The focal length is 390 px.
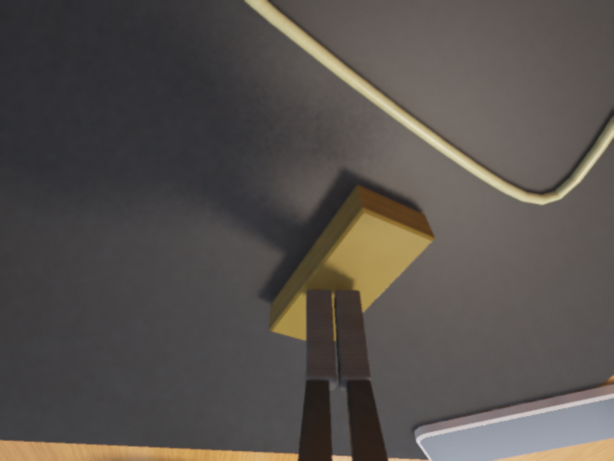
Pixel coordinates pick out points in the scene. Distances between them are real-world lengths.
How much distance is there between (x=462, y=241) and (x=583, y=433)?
21.5 centimetres

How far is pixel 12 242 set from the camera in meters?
0.15

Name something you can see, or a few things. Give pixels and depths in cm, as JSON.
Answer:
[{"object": "block", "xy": [353, 256], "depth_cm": 13.6}, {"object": "phone", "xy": [522, 427], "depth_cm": 25.4}]

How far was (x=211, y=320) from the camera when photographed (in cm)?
18.1

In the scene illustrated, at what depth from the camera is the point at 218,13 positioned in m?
0.10

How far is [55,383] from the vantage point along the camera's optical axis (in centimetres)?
21.3

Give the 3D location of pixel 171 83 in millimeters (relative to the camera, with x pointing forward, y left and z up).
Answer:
(110, 39, 42)

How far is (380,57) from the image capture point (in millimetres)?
107

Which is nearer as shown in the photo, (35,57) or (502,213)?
(35,57)

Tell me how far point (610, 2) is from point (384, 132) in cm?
6.5

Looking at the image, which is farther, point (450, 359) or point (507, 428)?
point (507, 428)

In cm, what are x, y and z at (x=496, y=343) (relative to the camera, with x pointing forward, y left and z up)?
(20.2, -9.9, -5.9)

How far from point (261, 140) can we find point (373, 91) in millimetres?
37

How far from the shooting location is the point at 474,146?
12.6cm

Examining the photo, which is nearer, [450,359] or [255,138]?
[255,138]

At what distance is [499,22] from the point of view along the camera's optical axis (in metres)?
0.10

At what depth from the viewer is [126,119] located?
4.57 inches

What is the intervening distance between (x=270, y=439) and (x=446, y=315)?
0.17 metres
